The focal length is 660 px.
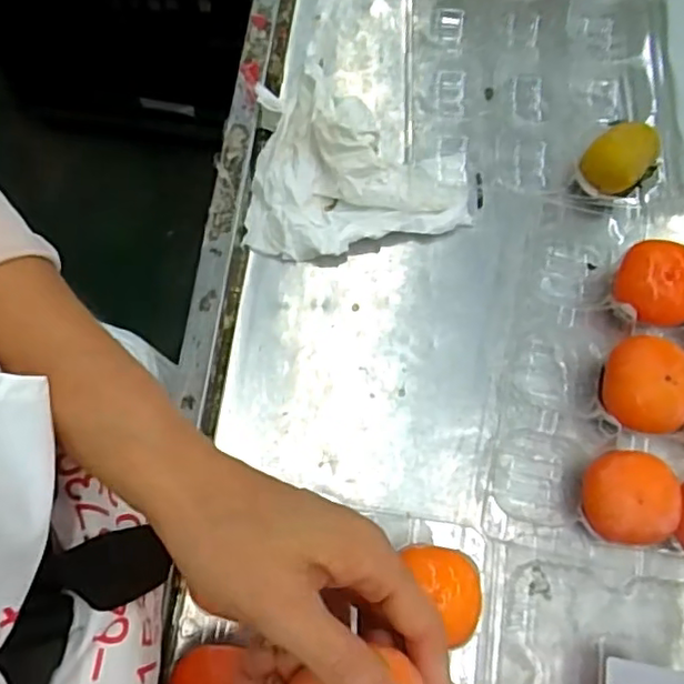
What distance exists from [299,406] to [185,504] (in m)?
0.206

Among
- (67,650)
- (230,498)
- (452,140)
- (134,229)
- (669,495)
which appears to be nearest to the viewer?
(230,498)

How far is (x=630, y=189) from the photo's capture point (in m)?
0.435

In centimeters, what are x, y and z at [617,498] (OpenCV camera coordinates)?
(15.6, 8.8, 37.5)

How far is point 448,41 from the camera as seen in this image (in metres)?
0.487

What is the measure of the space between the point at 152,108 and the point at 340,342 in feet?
3.214

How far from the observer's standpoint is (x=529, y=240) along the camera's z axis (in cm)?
45.4

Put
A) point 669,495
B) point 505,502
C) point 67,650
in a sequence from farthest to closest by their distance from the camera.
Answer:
point 505,502 → point 669,495 → point 67,650

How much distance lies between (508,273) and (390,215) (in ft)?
0.293

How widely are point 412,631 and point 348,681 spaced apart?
42 millimetres

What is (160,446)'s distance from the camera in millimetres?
231

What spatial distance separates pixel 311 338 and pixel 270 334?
28mm

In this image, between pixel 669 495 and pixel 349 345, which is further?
pixel 349 345

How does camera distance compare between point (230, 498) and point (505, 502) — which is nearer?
point (230, 498)

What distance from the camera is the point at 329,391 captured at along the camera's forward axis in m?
0.432

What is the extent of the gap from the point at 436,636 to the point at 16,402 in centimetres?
17.2

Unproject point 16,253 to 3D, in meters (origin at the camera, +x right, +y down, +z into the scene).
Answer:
(-0.127, -0.034, 0.259)

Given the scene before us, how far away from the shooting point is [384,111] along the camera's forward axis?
0.480 m

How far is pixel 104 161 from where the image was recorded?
1.312 meters

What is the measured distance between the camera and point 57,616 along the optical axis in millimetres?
270

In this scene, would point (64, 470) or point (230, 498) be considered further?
point (64, 470)

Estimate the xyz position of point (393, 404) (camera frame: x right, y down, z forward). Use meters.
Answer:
(0.033, 0.041, 0.430)

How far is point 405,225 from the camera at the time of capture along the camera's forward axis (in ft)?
1.463
